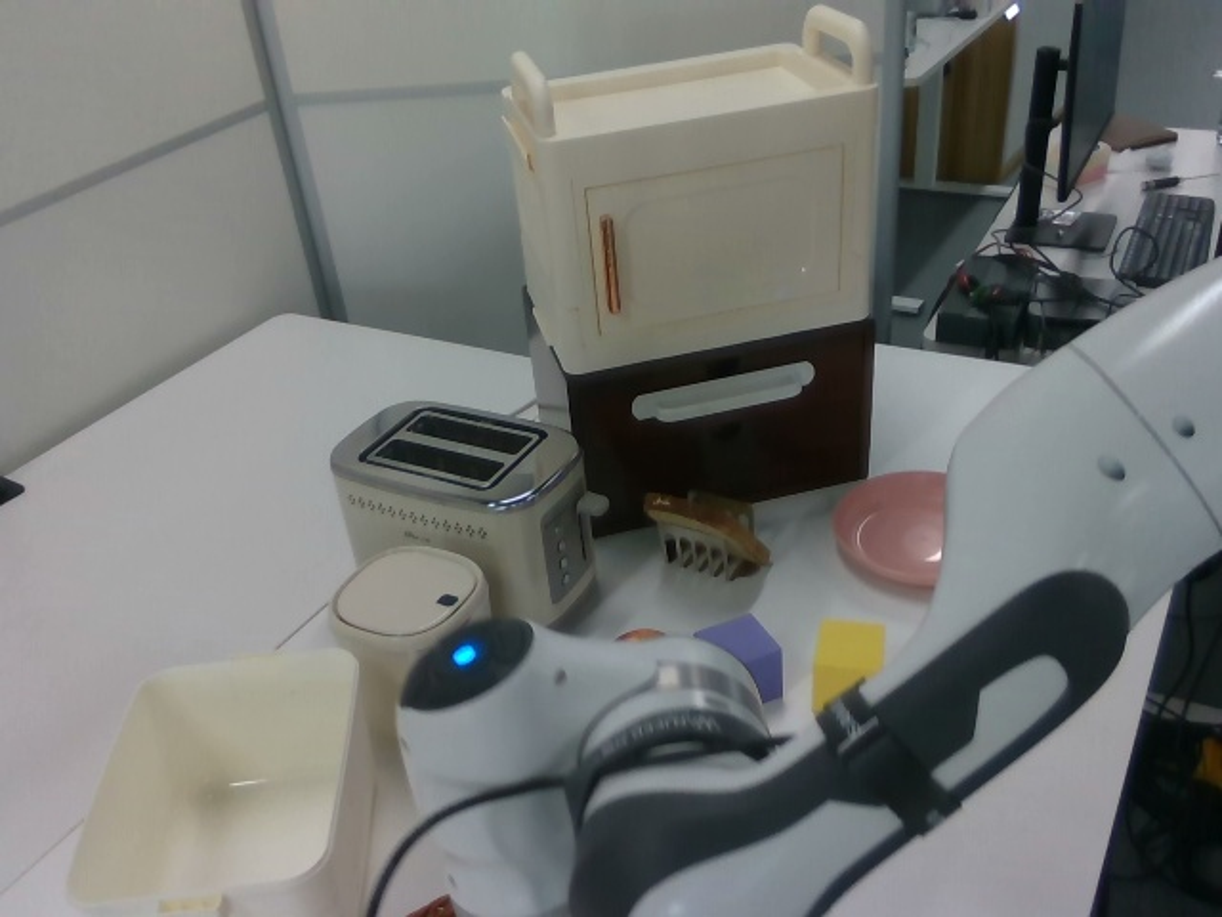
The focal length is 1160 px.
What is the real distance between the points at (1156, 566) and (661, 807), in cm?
22.2
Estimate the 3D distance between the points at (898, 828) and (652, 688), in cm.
13.1
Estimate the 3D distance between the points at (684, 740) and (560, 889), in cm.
11.7
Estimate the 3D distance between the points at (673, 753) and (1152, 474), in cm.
22.6
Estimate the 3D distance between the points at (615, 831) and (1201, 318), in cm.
31.4
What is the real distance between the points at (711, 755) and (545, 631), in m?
0.104
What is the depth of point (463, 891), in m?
0.572
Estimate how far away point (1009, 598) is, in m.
0.451
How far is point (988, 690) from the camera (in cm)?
44.9
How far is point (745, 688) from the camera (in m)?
0.563
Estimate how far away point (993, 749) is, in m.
0.458
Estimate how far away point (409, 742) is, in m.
0.537
